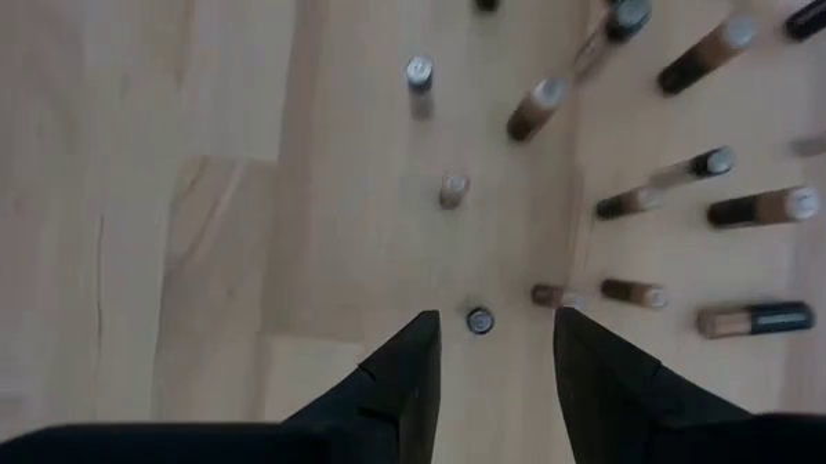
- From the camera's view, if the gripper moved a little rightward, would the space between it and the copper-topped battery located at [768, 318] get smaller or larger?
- Smaller.
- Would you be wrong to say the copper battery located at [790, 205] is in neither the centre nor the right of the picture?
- Yes.
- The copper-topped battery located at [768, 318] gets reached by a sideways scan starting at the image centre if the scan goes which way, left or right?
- Right.
